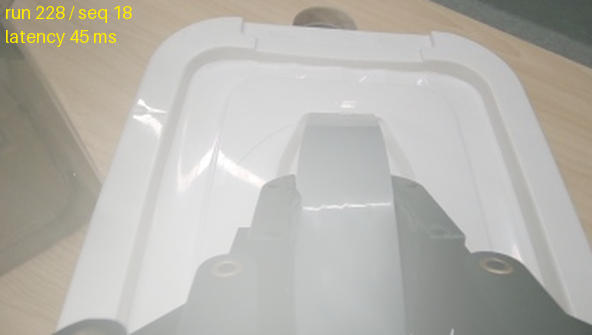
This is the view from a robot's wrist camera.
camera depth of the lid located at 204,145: 20 cm.
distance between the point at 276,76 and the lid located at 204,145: 6 cm.
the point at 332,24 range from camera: 30 cm.
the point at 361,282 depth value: 8 cm.
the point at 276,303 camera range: 8 cm.
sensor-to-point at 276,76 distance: 23 cm.
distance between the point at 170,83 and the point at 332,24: 15 cm.
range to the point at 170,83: 21 cm.
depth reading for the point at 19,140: 13 cm.
